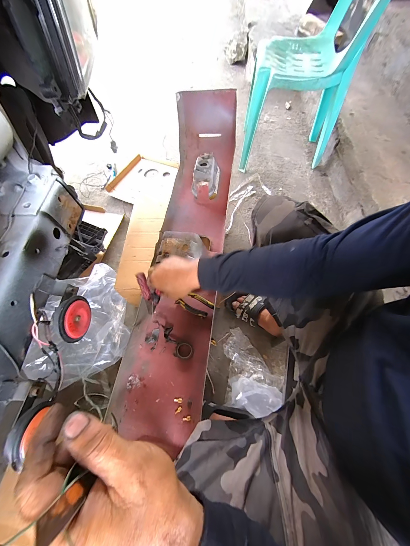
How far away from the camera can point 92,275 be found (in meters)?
0.800

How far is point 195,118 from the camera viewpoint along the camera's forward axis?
792 millimetres

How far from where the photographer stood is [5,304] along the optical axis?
13.26 inches

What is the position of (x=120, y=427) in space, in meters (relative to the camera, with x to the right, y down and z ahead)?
(-0.200, 0.367, 0.498)

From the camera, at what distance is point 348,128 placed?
1041 millimetres

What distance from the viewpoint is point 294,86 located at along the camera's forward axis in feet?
2.688

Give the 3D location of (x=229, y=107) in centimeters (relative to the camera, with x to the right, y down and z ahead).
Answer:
(8.7, -58.6, 73.9)

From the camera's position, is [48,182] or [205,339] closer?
[48,182]

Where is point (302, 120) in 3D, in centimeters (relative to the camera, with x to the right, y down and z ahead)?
(63.2, -99.0, 135.9)

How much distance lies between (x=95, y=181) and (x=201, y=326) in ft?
3.370

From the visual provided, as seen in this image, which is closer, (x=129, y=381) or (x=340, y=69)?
(x=129, y=381)

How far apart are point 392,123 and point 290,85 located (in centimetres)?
64.2

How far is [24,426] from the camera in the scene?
31.2cm

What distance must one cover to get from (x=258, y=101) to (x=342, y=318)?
0.946m

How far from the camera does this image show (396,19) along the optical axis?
44.89 inches

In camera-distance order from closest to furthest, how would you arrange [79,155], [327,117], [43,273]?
[43,273] < [327,117] < [79,155]

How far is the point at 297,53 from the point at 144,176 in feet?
2.920

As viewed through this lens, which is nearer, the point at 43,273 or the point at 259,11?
the point at 43,273

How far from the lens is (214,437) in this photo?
1.070ft

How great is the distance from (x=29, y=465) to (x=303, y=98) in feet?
6.492

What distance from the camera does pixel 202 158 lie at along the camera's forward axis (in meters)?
0.771

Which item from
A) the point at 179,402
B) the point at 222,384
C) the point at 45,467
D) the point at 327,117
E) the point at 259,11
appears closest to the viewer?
the point at 45,467

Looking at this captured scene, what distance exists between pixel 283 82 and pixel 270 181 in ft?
1.318
